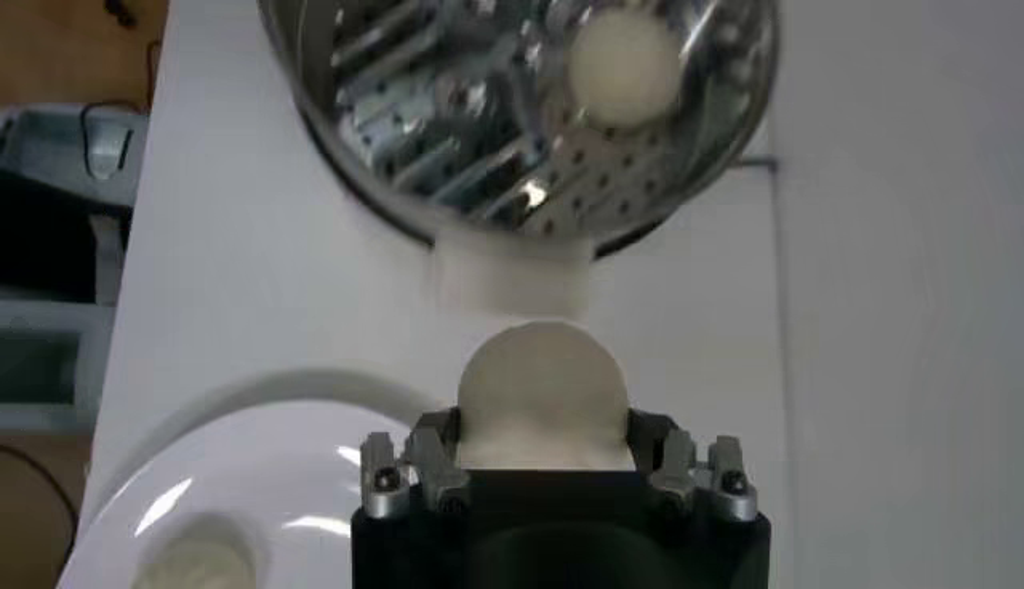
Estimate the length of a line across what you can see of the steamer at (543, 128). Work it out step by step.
Physical size: about 23.8 cm
Endpoints: (309, 128), (756, 128)
Size in the image = 756 - 309 = 447 px
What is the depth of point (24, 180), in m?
0.765
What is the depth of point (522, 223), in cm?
34.0
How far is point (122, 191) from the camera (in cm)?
91.5
